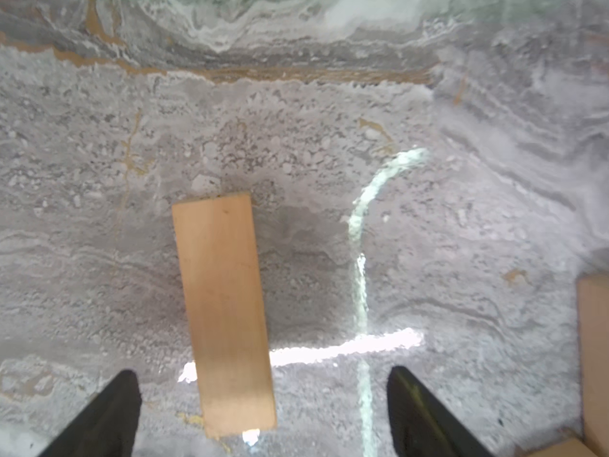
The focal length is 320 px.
Q1. How far away from the viewer does the tan wood block sit? Use a full sentence.
A1. From the look of it, the tan wood block is 4.1 inches from the camera.

Q2. how wide would u say the tan wood block is
Use a full sentence.
A2. The tan wood block is roughly 1.0 inches across.

